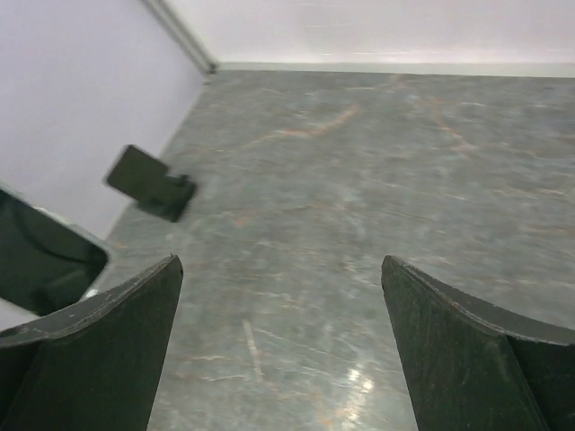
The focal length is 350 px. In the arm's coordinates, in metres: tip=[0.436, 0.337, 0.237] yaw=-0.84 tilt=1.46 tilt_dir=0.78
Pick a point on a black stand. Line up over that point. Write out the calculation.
Black stand: pixel (138, 175)
Going straight down, the gripper lands at: (393, 359)
Error right in the image ~ -0.292 m
Error up in the image ~ 0.259 m
Image right, in the arm's axes = (cos(yaw), sin(yaw)) = (cos(-0.84), sin(-0.84)) = (0.667, -0.745)
Image up, in the arm's axes = (-sin(yaw), cos(yaw)) = (0.745, 0.667)
Move = error right * image right + error up * image up = -0.292 * (0.667, -0.745) + 0.259 * (0.745, 0.667) = (-0.002, 0.390) m
Target = tip + move = (0.436, 0.337) + (-0.002, 0.390) = (0.434, 0.727) m
Length of the move = sqrt((-0.002)**2 + 0.390**2) = 0.390 m
Already lined up (within 0.02 m)? 0.390 >= 0.02, so no
